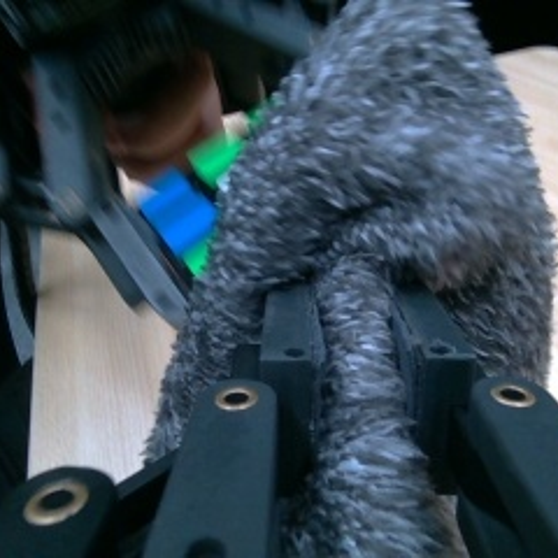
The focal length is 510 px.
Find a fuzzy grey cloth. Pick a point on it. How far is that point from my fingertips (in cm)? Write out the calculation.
Where the fingertips would meet: at (343, 317), depth ≈ 11.2 cm
Fuzzy grey cloth: at (394, 222), depth ≈ 8.9 cm
Ahead = object depth - fingertip depth = 8.9 - 11.2 = -2.3 cm
Right of the fingertips ≈ 0.7 cm
Down from the fingertips ≈ -1.9 cm
Distance = √(ahead² + right² + down²) = √((-2.3)² + 0.7² + (-1.9)²) = 3.1 cm
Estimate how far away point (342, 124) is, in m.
0.087
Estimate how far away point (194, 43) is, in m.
0.158
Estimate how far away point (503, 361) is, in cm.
9.8
